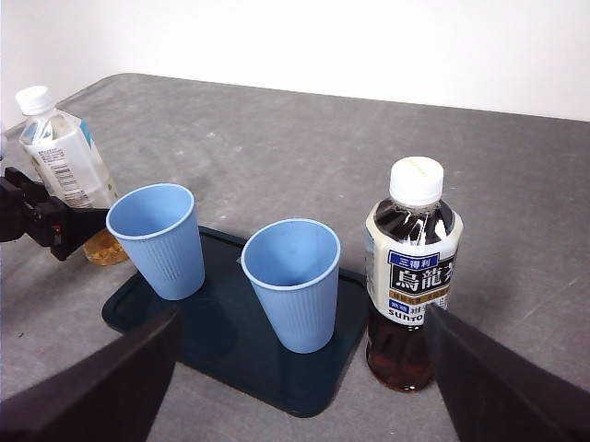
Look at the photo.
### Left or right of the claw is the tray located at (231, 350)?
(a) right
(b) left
b

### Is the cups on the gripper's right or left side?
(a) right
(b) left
b

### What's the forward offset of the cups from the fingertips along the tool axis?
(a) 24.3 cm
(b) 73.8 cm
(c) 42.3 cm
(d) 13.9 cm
a

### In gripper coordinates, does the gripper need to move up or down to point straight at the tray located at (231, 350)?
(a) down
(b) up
a

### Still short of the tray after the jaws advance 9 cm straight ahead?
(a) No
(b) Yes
b

